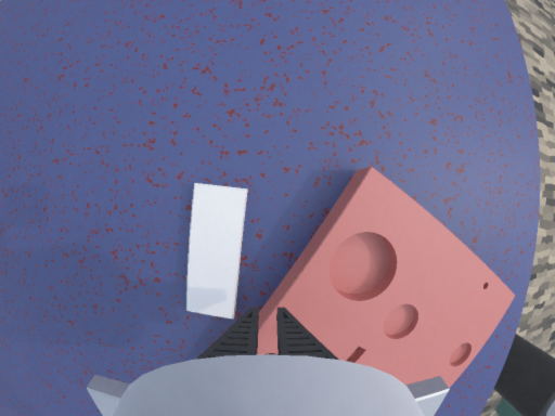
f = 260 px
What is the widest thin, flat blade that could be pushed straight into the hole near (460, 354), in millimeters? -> 17
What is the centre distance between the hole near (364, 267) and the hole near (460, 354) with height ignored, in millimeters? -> 94
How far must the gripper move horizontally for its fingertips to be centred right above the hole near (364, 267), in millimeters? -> 45
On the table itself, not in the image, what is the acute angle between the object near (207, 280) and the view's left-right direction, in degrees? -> 83
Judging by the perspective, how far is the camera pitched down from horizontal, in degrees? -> 86
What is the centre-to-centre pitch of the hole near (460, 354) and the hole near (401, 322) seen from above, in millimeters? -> 58
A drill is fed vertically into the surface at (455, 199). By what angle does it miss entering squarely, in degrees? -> 0
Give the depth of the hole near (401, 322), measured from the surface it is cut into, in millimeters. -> 5
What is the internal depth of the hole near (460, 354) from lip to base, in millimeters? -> 5
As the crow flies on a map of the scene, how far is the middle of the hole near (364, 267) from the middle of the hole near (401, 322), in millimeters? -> 37
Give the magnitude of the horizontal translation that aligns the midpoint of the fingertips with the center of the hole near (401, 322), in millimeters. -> 66
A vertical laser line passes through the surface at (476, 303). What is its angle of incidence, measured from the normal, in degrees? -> 0
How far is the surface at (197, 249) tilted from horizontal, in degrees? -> 0
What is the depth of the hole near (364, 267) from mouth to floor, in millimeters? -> 9
